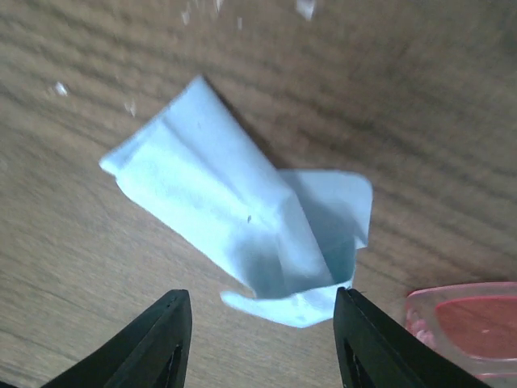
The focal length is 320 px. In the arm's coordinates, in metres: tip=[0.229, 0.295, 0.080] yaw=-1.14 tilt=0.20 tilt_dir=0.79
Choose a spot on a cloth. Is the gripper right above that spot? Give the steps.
Cloth: at (241, 219)
Going straight down, the gripper lands at: (270, 233)
Offset right in the image ≈ -0.015 m
Offset up in the image ≈ 0.006 m
Image right, in the arm's axes = (cos(yaw), sin(yaw)) = (cos(-1.14), sin(-1.14)) = (0.418, -0.909)
Image up, in the arm's axes = (-sin(yaw), cos(yaw)) = (0.909, 0.418)
Move = offset right · image right + offset up · image up = -0.015 · (0.418, -0.909) + 0.006 · (0.909, 0.418) = (-0.001, 0.016) m
Target = tip + move = (0.229, 0.295) + (-0.001, 0.016) = (0.228, 0.311) m
Distance to move = √((-0.001)² + 0.016²) = 0.016 m
Lined up (within 0.02 m)? 0.016 < 0.02, so yes
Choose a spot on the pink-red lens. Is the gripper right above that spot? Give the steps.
Pink-red lens: at (460, 324)
Going straight down, the gripper lands at: (270, 233)
Offset right in the image ≈ 0.102 m
Offset up in the image ≈ -0.053 m
Image right, in the arm's axes = (cos(yaw), sin(yaw)) = (cos(-1.14), sin(-1.14)) = (0.418, -0.909)
Image up, in the arm's axes = (-sin(yaw), cos(yaw)) = (0.909, 0.418)
Move = offset right · image right + offset up · image up = 0.102 · (0.418, -0.909) + (-0.053) · (0.909, 0.418) = (-0.006, -0.115) m
Target = tip + move = (0.229, 0.295) + (-0.006, -0.115) = (0.223, 0.180) m
Distance to move = √((-0.006)² + (-0.115)²) = 0.115 m
Lined up (within 0.02 m)? 0.115 ≥ 0.02, so no
